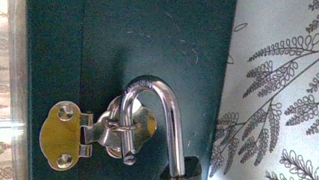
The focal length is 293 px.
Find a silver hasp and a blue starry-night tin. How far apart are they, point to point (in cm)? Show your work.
Silver hasp: pixel (75, 135), depth ≈ 9.1 cm
Blue starry-night tin: pixel (121, 23), depth ≈ 9.6 cm
Offset in the image plane ≈ 3.9 cm
Depth offset = 9.6 − 9.1 = 0.5 cm
Straight-line distance = √(offset in the image plane² + depth offset²) = √(3.9² + 0.5²) = 3.9 cm
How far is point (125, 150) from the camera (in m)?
0.098
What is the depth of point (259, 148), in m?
0.107
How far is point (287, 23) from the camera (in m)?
0.095
